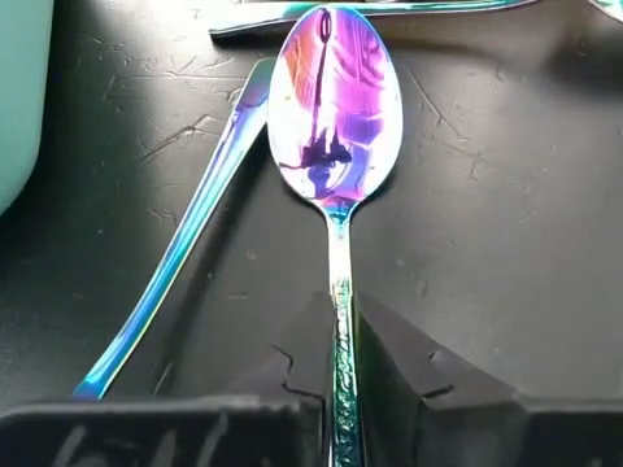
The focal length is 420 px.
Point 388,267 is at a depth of 4.2 in.
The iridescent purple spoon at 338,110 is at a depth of 4.6 in.
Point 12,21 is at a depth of 5.3 in.
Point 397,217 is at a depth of 4.5 in.
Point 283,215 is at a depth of 4.7 in.
